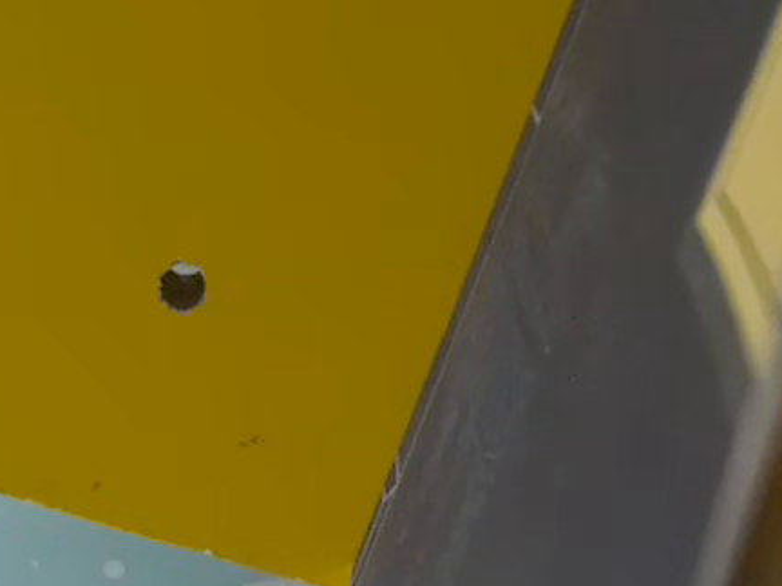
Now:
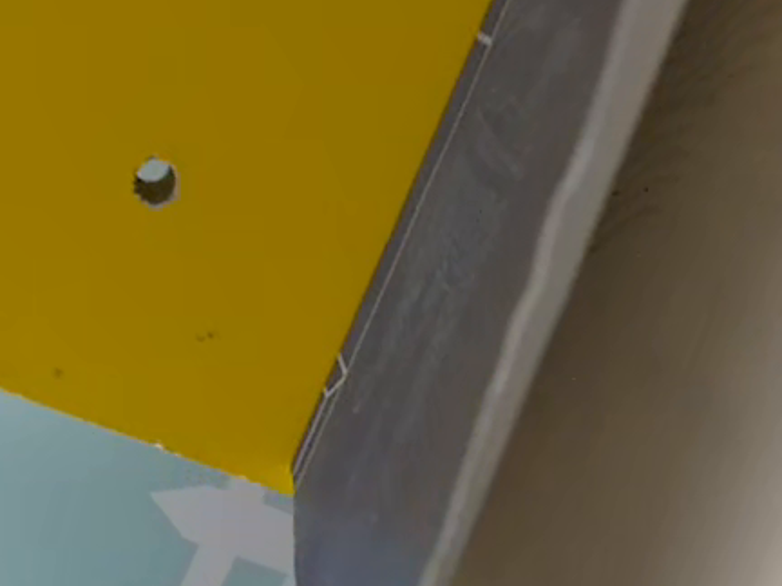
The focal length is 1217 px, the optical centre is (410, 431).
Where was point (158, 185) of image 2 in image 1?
[187, 288]
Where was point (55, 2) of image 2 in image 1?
[61, 109]
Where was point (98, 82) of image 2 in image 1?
[114, 188]
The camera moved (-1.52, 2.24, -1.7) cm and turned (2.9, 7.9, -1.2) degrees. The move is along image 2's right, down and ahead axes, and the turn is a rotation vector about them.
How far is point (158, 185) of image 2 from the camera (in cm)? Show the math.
In image 1: (187, 288)
Lens distortion: small, but non-square pixels can throw off triangulation
Depth ≈ 17.3 cm
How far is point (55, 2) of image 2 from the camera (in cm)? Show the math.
In image 1: (61, 109)
Lens distortion: small, but non-square pixels can throw off triangulation
Depth ≈ 16.0 cm
